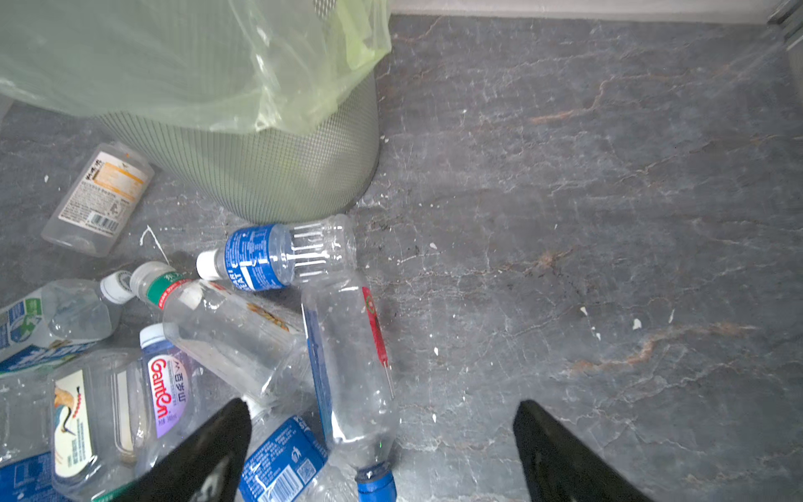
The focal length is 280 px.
After a vertical flip of this frame, where would the blue label seen at (249, 267) appear: right or left?
1) left
2) right
=> 1
Swiping the blue label seen at (249, 267) away from the gripper: left or right, from the camera's view?
1) right
2) left
=> 2
Should a planner that only sees the left half of the picture be able to grasp the Pocari Sweat bottle seen at (51, 325)?
1) yes
2) no
=> 1
Shifting the blue-labelled bottle seen at (272, 257) which way, left or right in the camera view, would widen the horizontal gap between it and the Pocari Sweat bottle seen at (51, 325)?
1) left
2) right
=> 2
